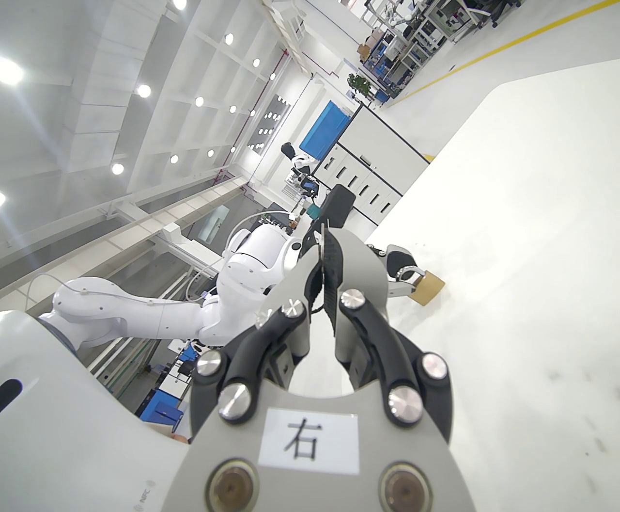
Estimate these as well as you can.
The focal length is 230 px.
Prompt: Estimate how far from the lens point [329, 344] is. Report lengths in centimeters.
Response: approximately 49.6 cm

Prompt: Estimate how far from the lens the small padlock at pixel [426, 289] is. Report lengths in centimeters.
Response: approximately 31.4 cm

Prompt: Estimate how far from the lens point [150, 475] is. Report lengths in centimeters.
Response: approximately 29.6 cm

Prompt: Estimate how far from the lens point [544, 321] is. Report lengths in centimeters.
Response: approximately 18.1 cm

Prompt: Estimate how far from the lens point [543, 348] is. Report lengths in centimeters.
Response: approximately 17.1 cm

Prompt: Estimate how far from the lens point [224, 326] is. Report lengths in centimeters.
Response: approximately 58.6 cm

